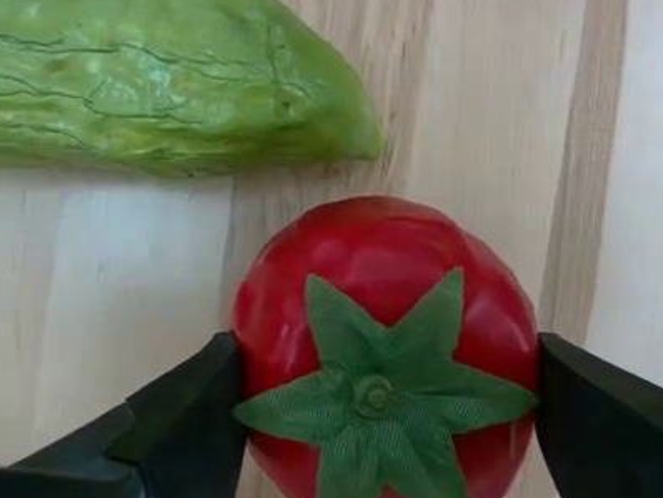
Operator: Please report the left/right offset of the red tomato located at (383, 363) from the gripper. Tell me briefly.
Robot: 3 mm left, roughly.
